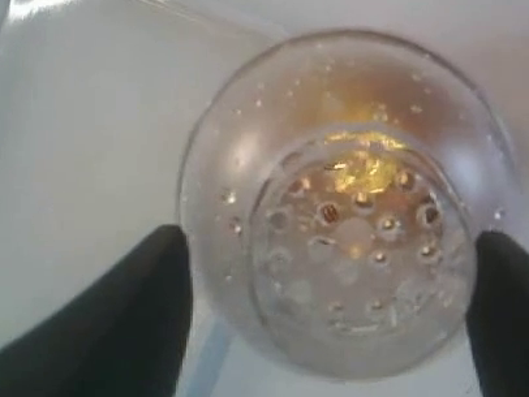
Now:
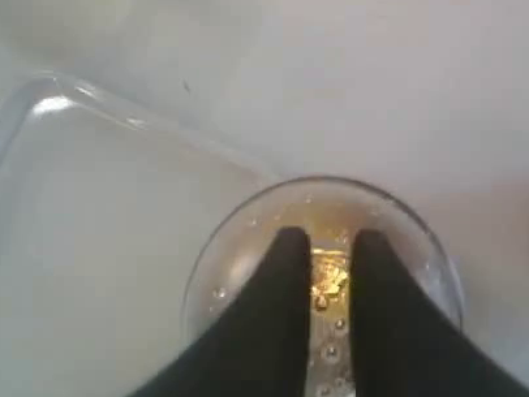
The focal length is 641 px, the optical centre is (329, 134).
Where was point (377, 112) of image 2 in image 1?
out of view
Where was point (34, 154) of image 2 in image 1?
[28, 32]
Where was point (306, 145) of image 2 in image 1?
[323, 0]
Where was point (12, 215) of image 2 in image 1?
[16, 99]
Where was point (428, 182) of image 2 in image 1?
[462, 32]
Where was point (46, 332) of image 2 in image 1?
[69, 216]
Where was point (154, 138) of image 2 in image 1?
[154, 6]
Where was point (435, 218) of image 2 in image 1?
[472, 71]
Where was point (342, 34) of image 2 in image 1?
out of view
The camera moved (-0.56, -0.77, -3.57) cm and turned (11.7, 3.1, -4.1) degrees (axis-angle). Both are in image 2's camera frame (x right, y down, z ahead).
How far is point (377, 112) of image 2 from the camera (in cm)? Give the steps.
Match in image 1: out of view, so can't triangulate
Depth by eye ≈ 37.3 cm
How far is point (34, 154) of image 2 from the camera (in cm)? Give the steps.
Match in image 1: (28, 32)
Lens distortion: small
With the camera's turn undone = (28, 32) rotated by (-11.7, -3.1, 4.1) degrees = (-7, 140)
Disparity in x = -7 - 34 = -41 px
Pixels from centre = -7 - 329 = -336 px
Depth = (focal length × move right - pixels from centre × move ahead) / disparity = (641 × (-0.56) - (-336) × (-3.57)) / (-41) = (-358.96 - 1199.52) / (-41) = -1558.48 / (-41) = 38.0 cm
